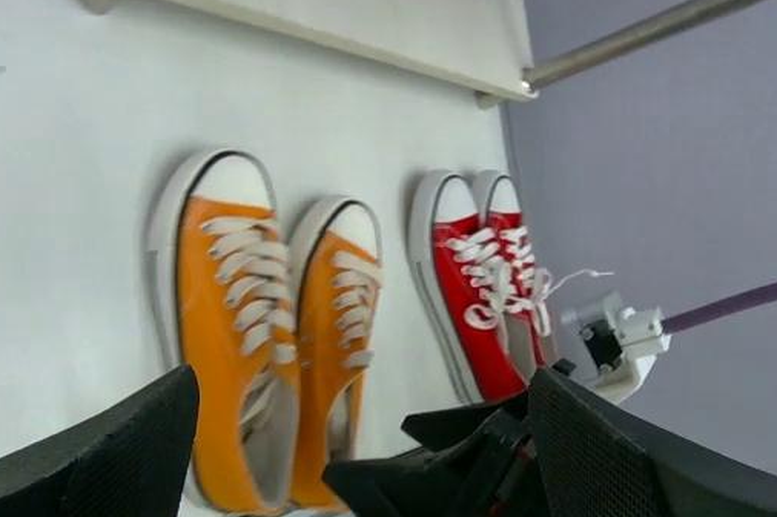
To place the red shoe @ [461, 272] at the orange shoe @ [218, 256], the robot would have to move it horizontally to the left in the image.
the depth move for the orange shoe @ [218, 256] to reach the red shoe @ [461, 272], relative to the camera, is farther
